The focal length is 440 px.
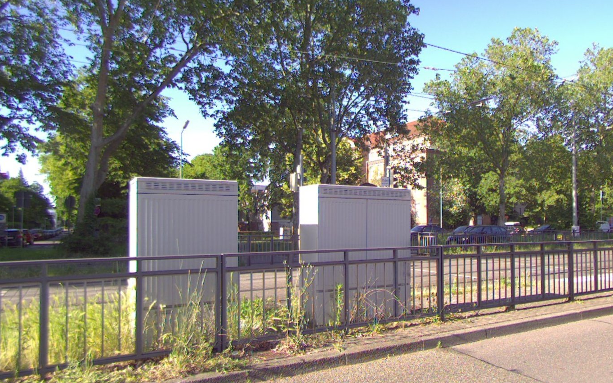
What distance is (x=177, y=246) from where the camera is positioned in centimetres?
445

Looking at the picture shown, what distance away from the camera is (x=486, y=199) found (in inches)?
2366

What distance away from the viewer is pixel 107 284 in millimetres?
9603

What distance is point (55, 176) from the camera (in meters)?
52.7

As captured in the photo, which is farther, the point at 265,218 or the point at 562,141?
the point at 265,218

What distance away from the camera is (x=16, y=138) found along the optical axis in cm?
2415

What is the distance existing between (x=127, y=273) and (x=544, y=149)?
46.9 meters

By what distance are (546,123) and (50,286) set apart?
148 feet

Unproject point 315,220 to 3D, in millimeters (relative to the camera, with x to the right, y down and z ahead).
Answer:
(113, 333, 5178)

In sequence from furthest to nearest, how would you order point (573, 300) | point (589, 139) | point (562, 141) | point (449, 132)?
point (589, 139) > point (562, 141) > point (449, 132) > point (573, 300)

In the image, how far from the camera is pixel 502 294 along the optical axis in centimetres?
707

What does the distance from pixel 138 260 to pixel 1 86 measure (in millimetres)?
21839

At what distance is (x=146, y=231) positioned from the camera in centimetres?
436

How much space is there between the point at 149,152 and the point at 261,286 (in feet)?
109

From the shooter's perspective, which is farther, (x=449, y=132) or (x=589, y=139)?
(x=589, y=139)

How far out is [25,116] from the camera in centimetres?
2264

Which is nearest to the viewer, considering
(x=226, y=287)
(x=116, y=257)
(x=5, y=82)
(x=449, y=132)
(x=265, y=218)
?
(x=116, y=257)

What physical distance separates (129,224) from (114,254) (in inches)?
19.4

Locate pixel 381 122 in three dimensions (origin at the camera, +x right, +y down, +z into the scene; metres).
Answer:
(4.87, -4.28, 28.67)

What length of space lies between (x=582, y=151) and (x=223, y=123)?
3322 centimetres

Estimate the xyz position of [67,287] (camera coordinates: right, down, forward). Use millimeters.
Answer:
(-4832, 1869, 9308)

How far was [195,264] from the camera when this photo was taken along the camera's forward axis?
4529 millimetres

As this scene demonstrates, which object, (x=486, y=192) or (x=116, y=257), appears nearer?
(x=116, y=257)
